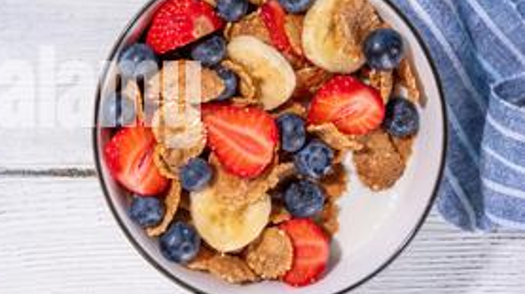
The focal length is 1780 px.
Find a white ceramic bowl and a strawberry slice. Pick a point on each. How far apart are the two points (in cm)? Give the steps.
White ceramic bowl: at (359, 205), depth ≈ 76.5 cm
Strawberry slice: at (347, 105), depth ≈ 72.9 cm
Difference across the image ≈ 4.4 cm
Depth difference = 76.5 - 72.9 = 3.6 cm
Total distance = sqrt(difference across the image^2 + depth difference^2) = sqrt(4.4^2 + 3.6^2) = 5.7 cm
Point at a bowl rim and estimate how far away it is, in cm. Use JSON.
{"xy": [126, 226], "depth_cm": 73.6}
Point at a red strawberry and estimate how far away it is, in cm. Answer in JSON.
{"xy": [181, 23], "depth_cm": 72.7}
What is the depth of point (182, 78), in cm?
72.3
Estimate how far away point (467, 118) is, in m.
0.780
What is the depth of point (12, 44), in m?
0.804
